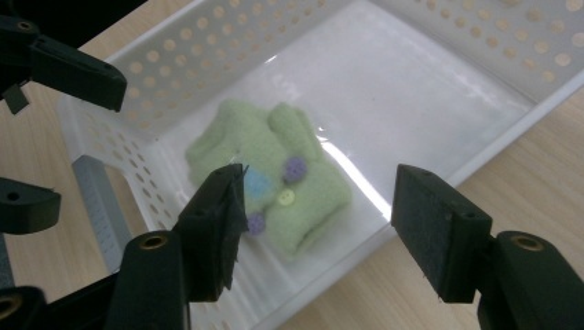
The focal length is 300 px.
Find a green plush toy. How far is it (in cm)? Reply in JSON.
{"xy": [296, 189], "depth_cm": 19.0}
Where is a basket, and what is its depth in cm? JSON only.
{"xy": [422, 79], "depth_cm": 24.6}
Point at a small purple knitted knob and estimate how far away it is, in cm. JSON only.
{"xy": [295, 167], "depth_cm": 18.6}
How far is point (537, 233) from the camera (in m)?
0.186
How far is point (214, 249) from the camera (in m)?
0.071
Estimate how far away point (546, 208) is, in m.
0.190
